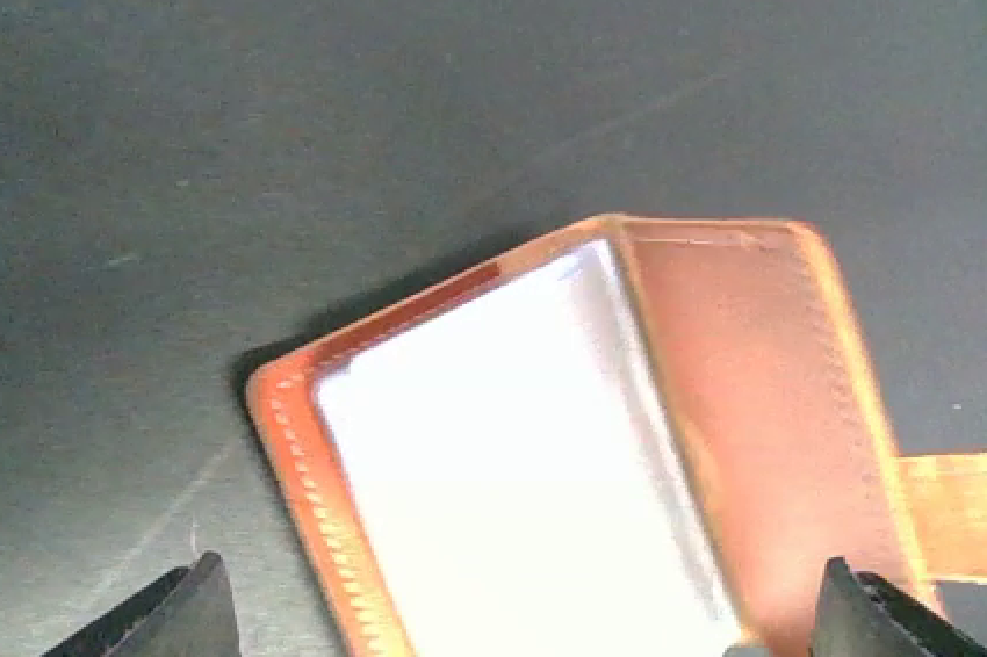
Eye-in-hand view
20 cm forward along the gripper axis — would that still leave it short of the small brown bifold card holder at 581,470? Yes or no?
No.
Need to know: does aligning with the small brown bifold card holder at 581,470 require a leftward move of the jaws? Yes or no?
No.
